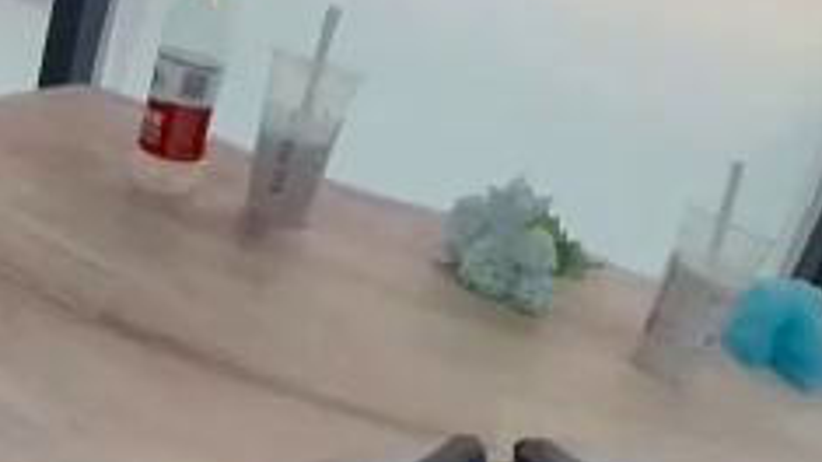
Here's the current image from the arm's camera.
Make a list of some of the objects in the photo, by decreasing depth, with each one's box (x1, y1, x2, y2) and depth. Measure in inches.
light blue flower: [441, 196, 490, 266], 20.3 in
light blue flower: [486, 178, 549, 238], 19.2 in
light blue flower: [458, 234, 521, 301], 19.0 in
light blue flower: [511, 273, 556, 315], 18.5 in
light blue flower: [514, 224, 560, 276], 18.4 in
clear plastic cup: [248, 49, 360, 228], 17.3 in
clear plastic cup: [633, 206, 773, 382], 16.5 in

